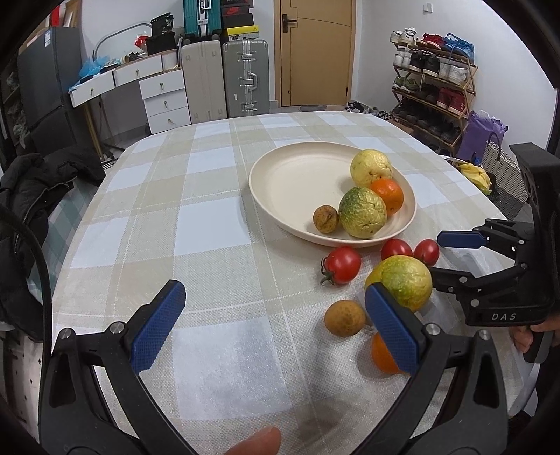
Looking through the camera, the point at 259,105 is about 1913 millimeters away.
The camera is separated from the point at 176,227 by 262 millimeters.
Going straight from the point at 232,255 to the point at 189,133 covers 428 millimeters.
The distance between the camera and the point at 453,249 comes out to 226 millimeters.
